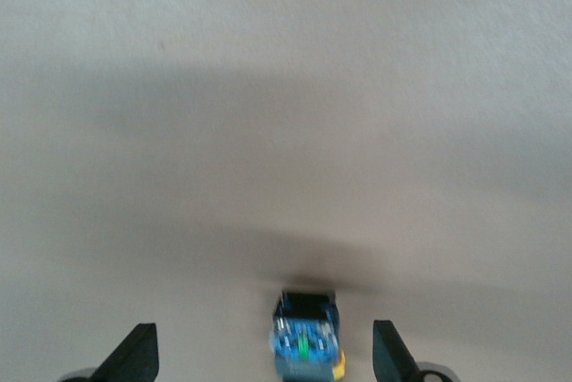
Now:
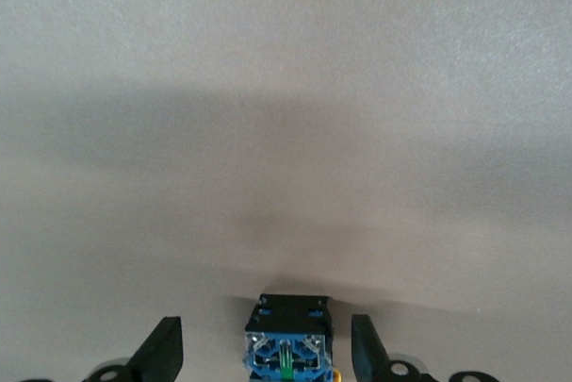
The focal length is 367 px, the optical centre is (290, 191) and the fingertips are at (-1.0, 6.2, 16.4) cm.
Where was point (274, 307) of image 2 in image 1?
[294, 301]
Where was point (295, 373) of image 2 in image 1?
[310, 353]
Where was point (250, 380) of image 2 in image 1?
[274, 358]
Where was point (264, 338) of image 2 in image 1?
[286, 325]
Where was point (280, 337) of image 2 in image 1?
[299, 325]
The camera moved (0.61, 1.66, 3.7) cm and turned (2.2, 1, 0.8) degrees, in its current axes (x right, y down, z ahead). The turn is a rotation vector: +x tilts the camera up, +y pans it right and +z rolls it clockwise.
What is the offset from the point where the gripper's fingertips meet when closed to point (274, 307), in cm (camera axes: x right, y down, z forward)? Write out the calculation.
Same point in image 1: (294, 301)
Lens distortion: small
With the camera's turn undone = (294, 301) rotated by (-2.2, -1, -0.8) degrees = (289, 317)
Disparity in x = 289 − 274 = 15 px
Pixels from centre = 289 − 290 = -1 px
Depth = (focal length × move right − pixels from centre × move ahead) ÷ disparity = (367 × 0.61 − (-1) × 3.7) ÷ 15 = (223.87 − (-3.7)) ÷ 15 = 227.57 ÷ 15 = 15.2 cm
Right of the camera = (x − centre x) × depth ÷ focal length = (274 − 290) × 15.2 ÷ 367 = -0.7 cm
Down from the camera = (y − centre y) × depth ÷ focal length = (307 − 191) × 15.2 ÷ 367 = 4.8 cm
From the fingertips = (right, down, depth) − fingertips = (-0.7, 4.8, 15.2) − (-1.0, 6.2, 16.4) = (0.3, -1.4, -1.2) cm
Between the fingers? maybe
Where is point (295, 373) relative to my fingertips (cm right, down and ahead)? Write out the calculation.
Same point in image 1: (310, 353)
Lens distortion: small
With the camera's turn undone = (310, 353) rotated by (-2.2, -1, -0.8) degrees = (306, 370)
Disparity in x = 306 − 295 = 11 px
Pixels from centre = 306 − 290 = 16 px
Depth = (focal length × move right − pixels from centre × move ahead) ÷ disparity = (367 × 0.61 − 16 × 3.7) ÷ 11 = (223.87 − 59.2) ÷ 11 = 164.67 ÷ 11 = 15.0 cm
Right of the camera = (x − centre x) × depth ÷ focal length = (295 − 290) × 15.0 ÷ 367 = 0.2 cm
Down from the camera = (y − centre y) × depth ÷ focal length = (373 − 191) × 15.0 ÷ 367 = 7.4 cm
From the fingertips = (right, down, depth) − fingertips = (0.2, 7.4, 15.0) − (-1.0, 6.2, 16.4) = (1.2, 1.2, -1.4) cm
Between the fingers? maybe
